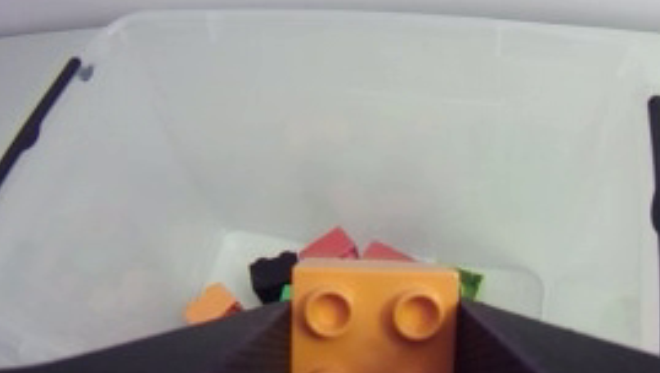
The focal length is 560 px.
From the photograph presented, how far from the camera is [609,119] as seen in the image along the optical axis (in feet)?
0.742

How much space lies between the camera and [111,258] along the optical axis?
0.296 metres

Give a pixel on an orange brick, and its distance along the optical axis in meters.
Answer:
(374, 337), 0.094 meters

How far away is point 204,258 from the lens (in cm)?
38.5

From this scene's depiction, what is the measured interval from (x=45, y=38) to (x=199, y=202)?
45.0cm

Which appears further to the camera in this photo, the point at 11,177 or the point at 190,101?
the point at 190,101

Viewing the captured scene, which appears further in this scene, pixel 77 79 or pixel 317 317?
pixel 77 79

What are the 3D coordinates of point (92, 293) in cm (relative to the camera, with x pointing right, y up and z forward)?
(-13.0, -5.8, 28.1)

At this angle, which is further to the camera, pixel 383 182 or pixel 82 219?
pixel 383 182

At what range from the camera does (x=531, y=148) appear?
0.263 metres

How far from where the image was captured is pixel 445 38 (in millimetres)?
236

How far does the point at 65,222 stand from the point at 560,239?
273mm

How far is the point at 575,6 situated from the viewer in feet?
1.559

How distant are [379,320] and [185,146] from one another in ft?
0.882

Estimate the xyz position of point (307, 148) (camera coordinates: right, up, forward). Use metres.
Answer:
(-0.012, 0.021, 0.314)

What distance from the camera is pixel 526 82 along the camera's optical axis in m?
0.237

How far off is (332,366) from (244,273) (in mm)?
298

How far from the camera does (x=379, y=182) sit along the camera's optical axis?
31.9 cm
